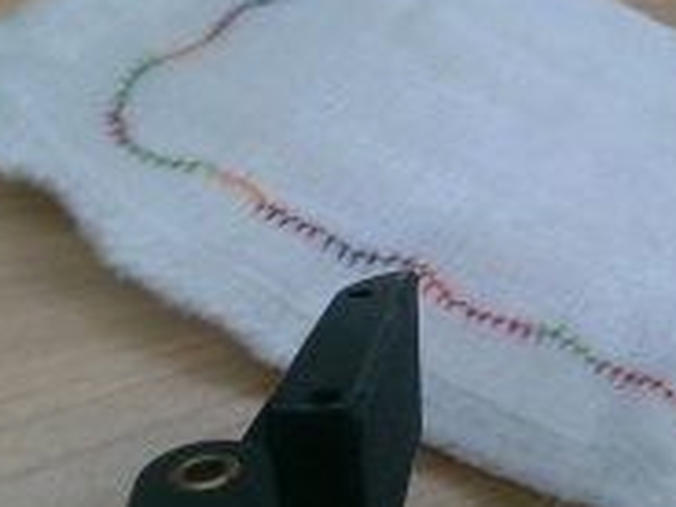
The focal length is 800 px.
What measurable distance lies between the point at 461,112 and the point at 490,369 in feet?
0.20

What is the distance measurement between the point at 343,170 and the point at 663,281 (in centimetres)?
6.6

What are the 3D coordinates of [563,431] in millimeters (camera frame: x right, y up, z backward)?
(38, -30, -129)

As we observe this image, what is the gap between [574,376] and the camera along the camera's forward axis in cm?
13.6

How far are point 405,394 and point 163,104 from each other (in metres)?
0.09

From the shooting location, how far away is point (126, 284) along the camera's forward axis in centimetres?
14.7

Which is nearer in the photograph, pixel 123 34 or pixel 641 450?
pixel 641 450

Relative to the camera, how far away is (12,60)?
0.522 feet

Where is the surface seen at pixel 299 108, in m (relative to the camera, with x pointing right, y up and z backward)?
(-0.007, 0.029, -0.165)

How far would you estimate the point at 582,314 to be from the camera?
14.3 cm

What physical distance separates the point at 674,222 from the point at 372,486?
0.367 feet

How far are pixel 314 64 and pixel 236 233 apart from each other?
0.05m

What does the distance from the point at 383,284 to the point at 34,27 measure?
106 mm

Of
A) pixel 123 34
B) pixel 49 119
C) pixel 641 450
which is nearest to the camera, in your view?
pixel 641 450

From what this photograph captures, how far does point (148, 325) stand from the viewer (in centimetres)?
14.2

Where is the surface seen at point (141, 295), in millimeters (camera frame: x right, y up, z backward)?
(-32, -7, -146)

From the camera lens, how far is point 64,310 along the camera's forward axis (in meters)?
0.14

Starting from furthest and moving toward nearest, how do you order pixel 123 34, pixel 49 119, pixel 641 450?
1. pixel 123 34
2. pixel 49 119
3. pixel 641 450

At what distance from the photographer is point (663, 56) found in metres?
0.20

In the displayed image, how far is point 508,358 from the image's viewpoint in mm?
137

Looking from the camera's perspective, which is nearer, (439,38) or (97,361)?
(97,361)

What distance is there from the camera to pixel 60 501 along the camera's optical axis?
0.12 metres
